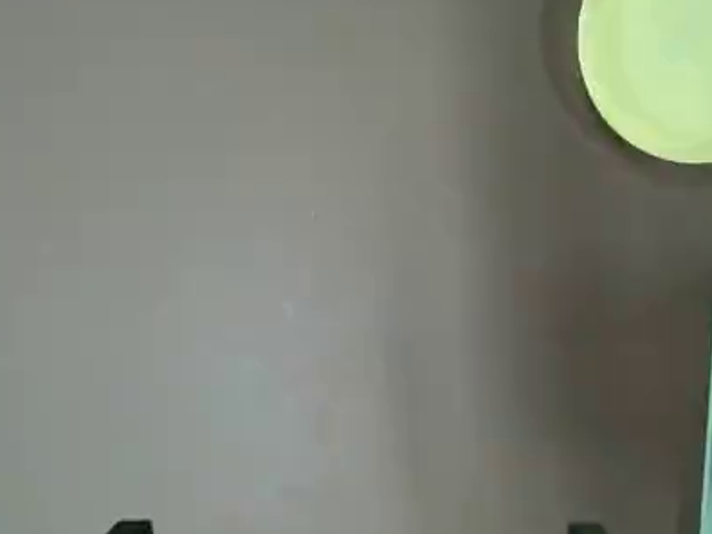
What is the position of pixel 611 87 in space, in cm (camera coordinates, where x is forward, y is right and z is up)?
(52.1, 19.2, 13.5)

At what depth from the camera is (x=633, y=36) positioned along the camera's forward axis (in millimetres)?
519

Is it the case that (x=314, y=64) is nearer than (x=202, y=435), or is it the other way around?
(x=314, y=64)

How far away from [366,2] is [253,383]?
1.020 ft

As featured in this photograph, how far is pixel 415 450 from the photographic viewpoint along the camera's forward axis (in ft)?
1.886

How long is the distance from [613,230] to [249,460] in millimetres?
353

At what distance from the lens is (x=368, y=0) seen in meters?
0.536

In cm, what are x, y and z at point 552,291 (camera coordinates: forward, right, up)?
(55.1, 15.7, -2.0)

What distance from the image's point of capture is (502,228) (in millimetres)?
548

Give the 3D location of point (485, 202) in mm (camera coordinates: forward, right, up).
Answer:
(546, 102, 50)

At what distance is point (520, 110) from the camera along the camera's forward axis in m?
0.536

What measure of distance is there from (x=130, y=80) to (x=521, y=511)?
1.541 feet

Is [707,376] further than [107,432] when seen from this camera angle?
No

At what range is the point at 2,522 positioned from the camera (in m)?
0.610

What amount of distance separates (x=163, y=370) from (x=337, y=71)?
0.278 meters

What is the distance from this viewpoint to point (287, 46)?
1.786 feet

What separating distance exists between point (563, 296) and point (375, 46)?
24.3 cm

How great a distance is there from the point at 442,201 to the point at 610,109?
143 mm

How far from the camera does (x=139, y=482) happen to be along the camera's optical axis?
59.6 cm

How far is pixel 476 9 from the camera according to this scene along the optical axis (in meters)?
0.530
